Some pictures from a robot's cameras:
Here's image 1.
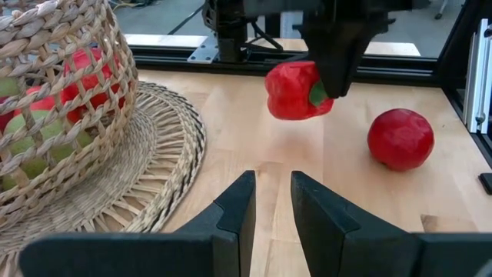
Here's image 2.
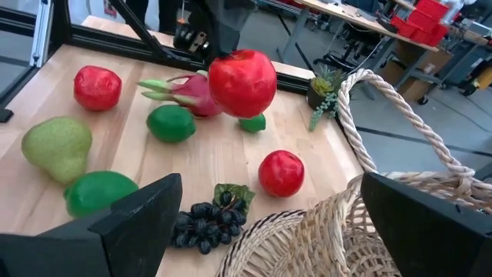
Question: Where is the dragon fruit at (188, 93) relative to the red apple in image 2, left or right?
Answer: Left

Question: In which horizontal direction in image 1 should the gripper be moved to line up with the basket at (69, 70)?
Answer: Left

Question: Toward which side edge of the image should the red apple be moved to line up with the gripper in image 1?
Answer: Left

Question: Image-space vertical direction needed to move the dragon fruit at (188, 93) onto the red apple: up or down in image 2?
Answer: Down

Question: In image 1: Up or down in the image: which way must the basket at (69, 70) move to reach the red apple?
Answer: Down

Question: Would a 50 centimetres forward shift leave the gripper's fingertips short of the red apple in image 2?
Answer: No

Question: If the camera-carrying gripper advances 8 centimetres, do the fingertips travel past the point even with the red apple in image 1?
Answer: No

